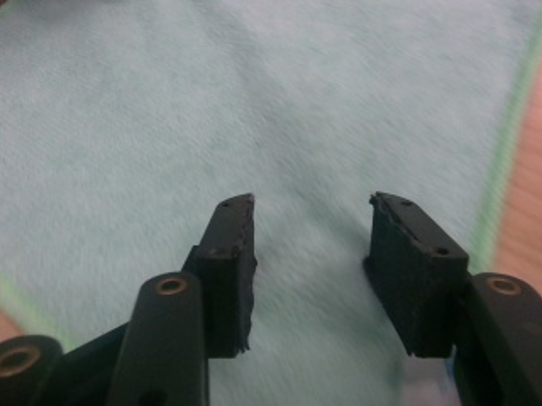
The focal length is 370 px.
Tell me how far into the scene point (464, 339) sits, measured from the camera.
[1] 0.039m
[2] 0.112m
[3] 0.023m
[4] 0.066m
[4]
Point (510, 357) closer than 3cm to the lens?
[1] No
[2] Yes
[1]
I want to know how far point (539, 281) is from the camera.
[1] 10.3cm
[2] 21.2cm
[1]
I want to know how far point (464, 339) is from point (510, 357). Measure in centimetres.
1.6cm
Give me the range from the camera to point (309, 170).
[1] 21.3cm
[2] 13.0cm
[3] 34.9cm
[2]
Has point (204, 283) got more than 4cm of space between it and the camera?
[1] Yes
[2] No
[1]
